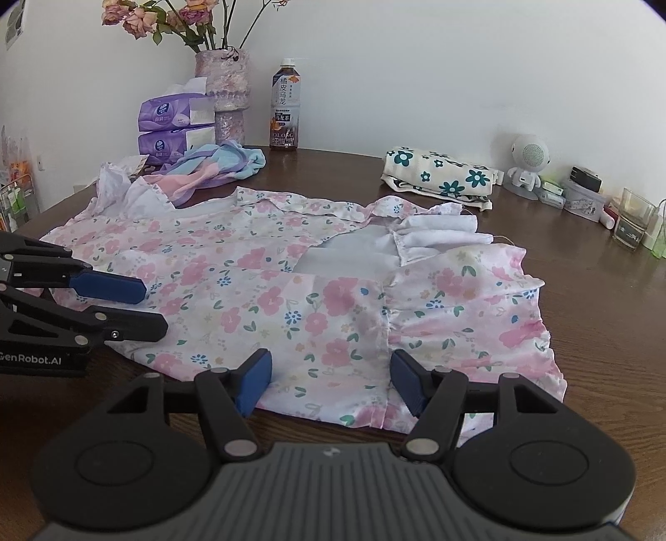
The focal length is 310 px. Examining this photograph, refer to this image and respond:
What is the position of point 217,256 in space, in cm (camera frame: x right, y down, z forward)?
(-9.6, -2.0, 24.7)

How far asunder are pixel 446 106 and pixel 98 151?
45.44 inches

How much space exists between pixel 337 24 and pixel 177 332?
2.215ft

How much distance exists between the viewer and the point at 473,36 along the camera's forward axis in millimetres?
445

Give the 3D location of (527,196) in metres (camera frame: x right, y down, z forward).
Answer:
(0.394, -0.173, 0.526)

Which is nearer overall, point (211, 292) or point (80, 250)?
point (211, 292)

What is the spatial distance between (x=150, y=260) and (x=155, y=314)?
0.261ft

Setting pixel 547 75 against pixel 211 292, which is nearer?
pixel 211 292

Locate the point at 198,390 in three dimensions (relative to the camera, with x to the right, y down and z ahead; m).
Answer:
(-0.038, 0.031, 0.078)

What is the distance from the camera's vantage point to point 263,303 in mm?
192

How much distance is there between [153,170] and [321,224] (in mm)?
416

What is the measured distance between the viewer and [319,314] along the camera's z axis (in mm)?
187

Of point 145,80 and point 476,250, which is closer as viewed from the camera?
point 476,250

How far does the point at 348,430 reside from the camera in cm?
13.6

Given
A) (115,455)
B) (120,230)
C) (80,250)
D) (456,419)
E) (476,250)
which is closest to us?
(115,455)

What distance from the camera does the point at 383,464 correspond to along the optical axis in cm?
5.1

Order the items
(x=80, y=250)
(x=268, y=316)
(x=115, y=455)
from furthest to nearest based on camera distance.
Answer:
(x=80, y=250), (x=268, y=316), (x=115, y=455)

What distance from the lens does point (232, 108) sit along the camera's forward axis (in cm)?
57.1

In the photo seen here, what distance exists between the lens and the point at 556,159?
1.733 feet

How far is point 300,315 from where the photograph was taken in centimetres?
18.8

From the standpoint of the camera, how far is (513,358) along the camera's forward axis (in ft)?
0.48

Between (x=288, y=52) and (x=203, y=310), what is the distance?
64.8 cm
